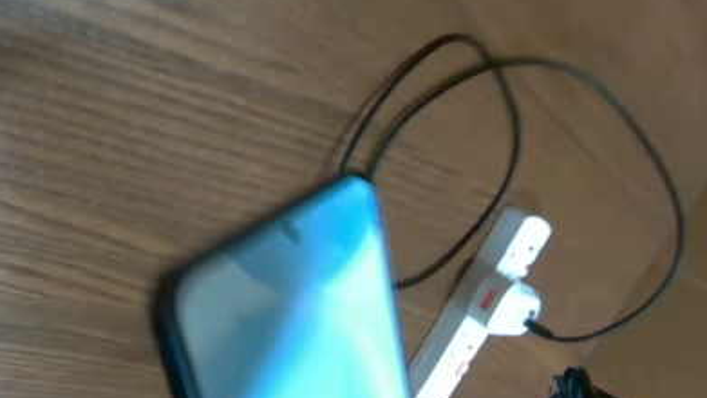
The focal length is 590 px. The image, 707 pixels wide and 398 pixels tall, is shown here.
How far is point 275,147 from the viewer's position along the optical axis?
14.05 inches

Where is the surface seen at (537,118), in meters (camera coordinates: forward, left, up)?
(0.525, -0.155, 0.069)

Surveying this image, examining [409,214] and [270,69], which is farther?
[409,214]

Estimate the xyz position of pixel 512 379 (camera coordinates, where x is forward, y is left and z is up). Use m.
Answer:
(0.741, -0.190, -0.219)

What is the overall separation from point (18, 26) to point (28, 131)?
1.90 inches

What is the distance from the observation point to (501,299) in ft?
1.692

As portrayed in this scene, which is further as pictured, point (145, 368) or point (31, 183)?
point (145, 368)

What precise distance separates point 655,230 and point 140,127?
72.3 cm

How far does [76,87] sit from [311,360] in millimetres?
198

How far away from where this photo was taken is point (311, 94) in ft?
1.172

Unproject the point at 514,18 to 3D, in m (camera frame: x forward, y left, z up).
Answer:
(0.447, -0.116, 0.131)

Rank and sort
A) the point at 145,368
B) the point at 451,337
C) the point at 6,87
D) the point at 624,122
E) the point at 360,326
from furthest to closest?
the point at 624,122 > the point at 451,337 > the point at 145,368 > the point at 6,87 > the point at 360,326

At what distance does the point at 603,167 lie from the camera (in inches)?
25.30

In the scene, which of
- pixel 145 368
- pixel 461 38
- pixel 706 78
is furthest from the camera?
pixel 706 78

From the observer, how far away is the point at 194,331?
107 millimetres

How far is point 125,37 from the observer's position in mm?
269

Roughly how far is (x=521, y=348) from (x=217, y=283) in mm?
669

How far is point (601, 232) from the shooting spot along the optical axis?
0.712 meters

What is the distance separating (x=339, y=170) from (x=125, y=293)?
0.523 ft

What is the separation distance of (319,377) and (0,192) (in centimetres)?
20.6

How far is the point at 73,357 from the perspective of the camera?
12.85 inches

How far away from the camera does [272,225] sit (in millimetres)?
126

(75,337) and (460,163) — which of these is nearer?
(75,337)
